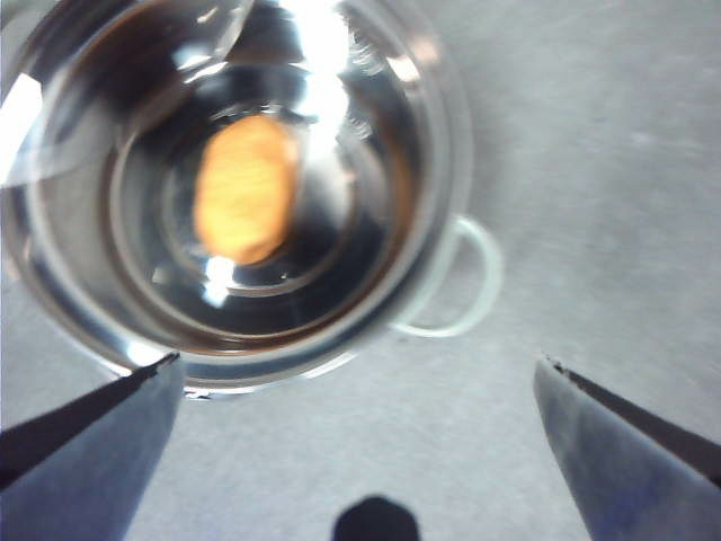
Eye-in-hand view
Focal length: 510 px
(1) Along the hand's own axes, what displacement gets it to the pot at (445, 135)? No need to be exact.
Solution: 42mm right, then 40mm up, then 169mm forward
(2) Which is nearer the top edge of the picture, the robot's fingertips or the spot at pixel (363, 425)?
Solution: the robot's fingertips
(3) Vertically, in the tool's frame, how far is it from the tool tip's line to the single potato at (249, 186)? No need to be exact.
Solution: 12mm up
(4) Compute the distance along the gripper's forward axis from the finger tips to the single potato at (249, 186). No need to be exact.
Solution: 169mm
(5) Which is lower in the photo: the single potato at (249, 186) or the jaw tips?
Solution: the jaw tips
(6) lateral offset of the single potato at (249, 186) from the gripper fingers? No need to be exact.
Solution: 67mm left
